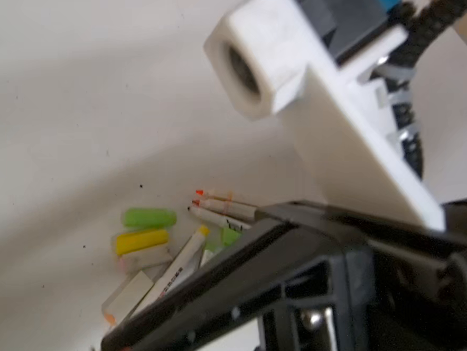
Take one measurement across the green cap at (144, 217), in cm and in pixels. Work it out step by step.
True size ≈ 4.3 cm
Edges: (121, 217), (176, 217)
Apparent size = 176 − 121 = 55 px
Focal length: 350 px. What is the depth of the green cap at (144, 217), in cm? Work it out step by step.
Depth = focal length × true size ÷ apparent size = 350 × 4.3 ÷ 55 = 27.4 cm
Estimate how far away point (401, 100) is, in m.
0.125
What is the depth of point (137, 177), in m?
0.296
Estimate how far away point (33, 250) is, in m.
0.251
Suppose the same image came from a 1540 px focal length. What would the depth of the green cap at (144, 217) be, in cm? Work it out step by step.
Depth = focal length × true size ÷ apparent size = 1540 × 4.3 ÷ 55 = 120.4 cm
